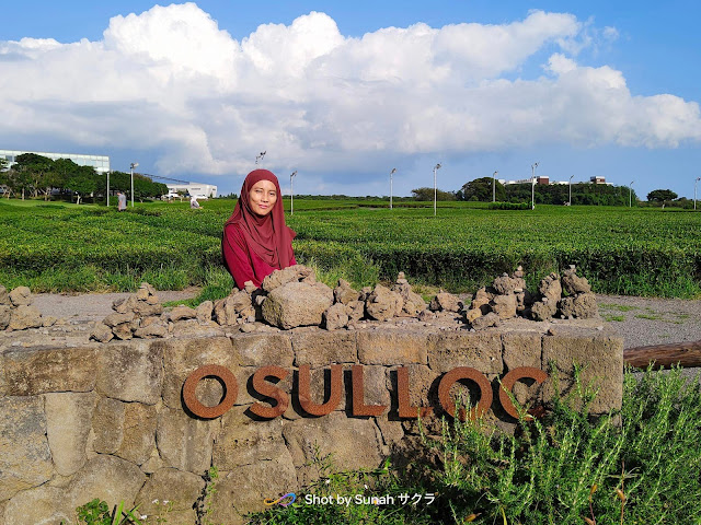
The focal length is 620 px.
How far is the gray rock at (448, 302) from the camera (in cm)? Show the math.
Endpoints: (429, 304), (463, 305)
Real size ~ 24.9 cm
Size in the image = sqrt((463 - 429)**2 + (305 - 304)**2) = 34 px
Depth = focal length * real size / size in the image = 620 * 24.9 / 34 = 454.1 cm
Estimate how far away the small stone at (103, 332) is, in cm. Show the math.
Endpoints: (90, 335), (113, 335)
Real size ~ 14.6 cm
Size in the image = 113 - 90 = 23 px
Depth = focal length * real size / size in the image = 620 * 14.6 / 23 = 393.6 cm
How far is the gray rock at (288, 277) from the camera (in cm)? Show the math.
Endpoints: (261, 283), (313, 271)
Real size ~ 36.7 cm
Size in the image = sqrt((313 - 261)**2 + (283 - 271)**2) = 53 px
Depth = focal length * real size / size in the image = 620 * 36.7 / 53 = 429.3 cm
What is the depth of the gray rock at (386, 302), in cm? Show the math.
Endpoints: (365, 302), (403, 302)
Real size ~ 24.7 cm
Size in the image = 403 - 365 = 38 px
Depth = focal length * real size / size in the image = 620 * 24.7 / 38 = 403.0 cm
